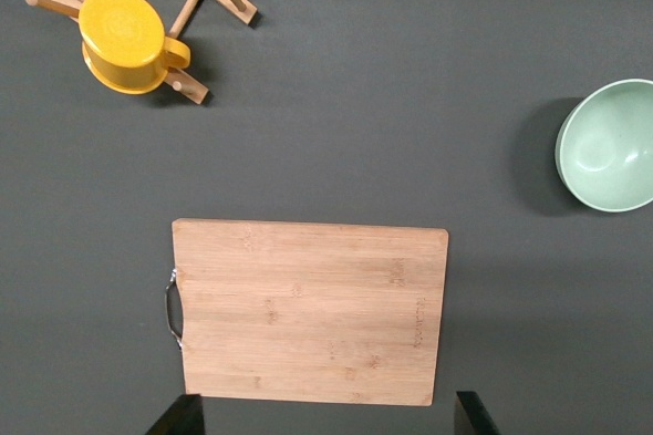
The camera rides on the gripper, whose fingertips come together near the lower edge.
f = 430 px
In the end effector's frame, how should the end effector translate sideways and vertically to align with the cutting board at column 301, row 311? 6.0 cm left; 3.7 cm down
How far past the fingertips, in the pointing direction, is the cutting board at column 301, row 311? approximately 37.2 cm
